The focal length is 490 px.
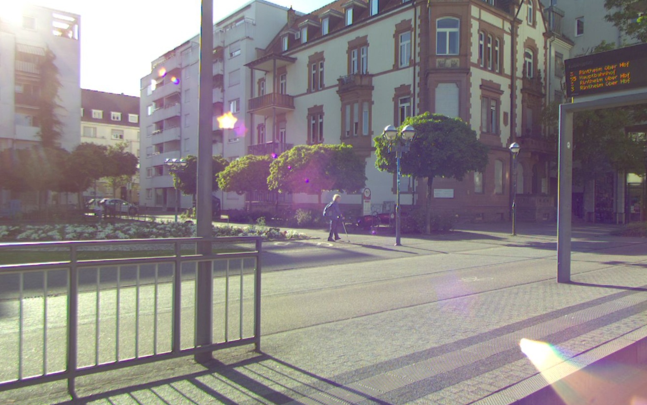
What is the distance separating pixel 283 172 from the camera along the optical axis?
1076 inches

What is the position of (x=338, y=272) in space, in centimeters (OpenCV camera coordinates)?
(30, 135, 979)

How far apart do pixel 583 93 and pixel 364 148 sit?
26.1 metres

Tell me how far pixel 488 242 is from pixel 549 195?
1822 centimetres

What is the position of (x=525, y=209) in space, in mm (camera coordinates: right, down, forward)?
(13439, 455, 32040)

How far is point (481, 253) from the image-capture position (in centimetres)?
1321

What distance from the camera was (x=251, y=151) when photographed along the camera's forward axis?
138 ft

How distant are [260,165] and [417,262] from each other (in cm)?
2312

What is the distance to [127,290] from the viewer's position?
8.11m

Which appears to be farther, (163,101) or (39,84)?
(163,101)

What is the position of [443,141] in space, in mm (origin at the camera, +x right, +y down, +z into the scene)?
(5012, -2408, 20181)

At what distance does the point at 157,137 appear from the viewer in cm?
6369

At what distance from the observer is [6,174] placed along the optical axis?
3869cm

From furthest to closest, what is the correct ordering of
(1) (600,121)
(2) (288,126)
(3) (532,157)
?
(2) (288,126), (3) (532,157), (1) (600,121)

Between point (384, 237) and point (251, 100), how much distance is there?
27061 mm

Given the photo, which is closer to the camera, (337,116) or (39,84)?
(337,116)

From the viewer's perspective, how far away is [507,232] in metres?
21.2

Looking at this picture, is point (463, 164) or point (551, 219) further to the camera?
point (551, 219)

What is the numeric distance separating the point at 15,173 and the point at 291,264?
35743mm

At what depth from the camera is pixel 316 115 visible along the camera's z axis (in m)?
38.5

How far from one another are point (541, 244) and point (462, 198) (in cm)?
1385

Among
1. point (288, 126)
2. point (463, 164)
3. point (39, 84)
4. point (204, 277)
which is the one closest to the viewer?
point (204, 277)

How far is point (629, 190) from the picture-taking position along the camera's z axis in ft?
118
